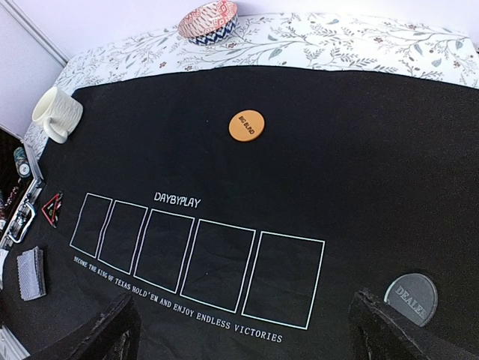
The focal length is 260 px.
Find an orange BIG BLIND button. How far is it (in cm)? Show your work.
Pixel: (247, 124)
Edges: (229, 125), (264, 125)
Apparent size = 264 − 229 = 35 px
Actual size ≈ 4.9 cm
Depth = focal length × actual size ÷ apparent size = 260 × 4.9 ÷ 35 = 36.4 cm
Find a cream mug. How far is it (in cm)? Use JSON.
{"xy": [57, 112], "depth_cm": 42.0}
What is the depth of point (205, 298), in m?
0.263
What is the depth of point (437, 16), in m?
0.300
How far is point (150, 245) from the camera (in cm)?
31.0
